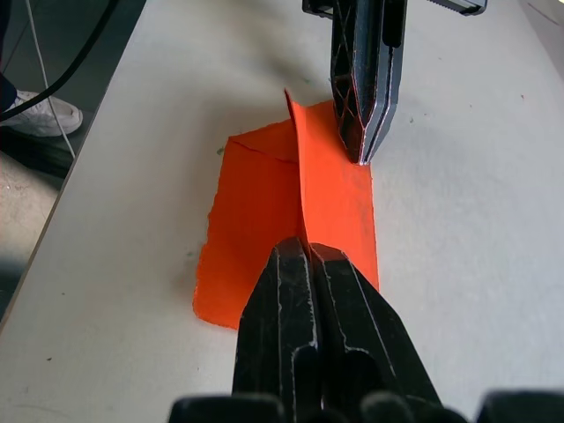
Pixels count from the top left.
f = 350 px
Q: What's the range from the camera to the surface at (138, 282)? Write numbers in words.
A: Eleven centimetres
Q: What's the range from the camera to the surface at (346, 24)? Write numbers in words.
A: Fifteen centimetres
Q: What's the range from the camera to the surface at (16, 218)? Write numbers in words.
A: Twenty-three centimetres
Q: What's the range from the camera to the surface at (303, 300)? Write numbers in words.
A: Seven centimetres
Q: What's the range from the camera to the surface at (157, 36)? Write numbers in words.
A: Sixteen centimetres
